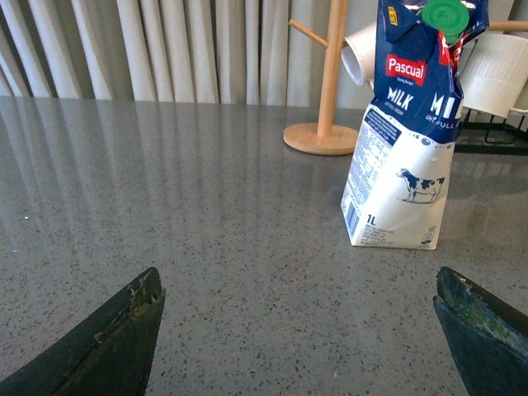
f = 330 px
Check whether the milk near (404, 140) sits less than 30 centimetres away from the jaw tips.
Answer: yes
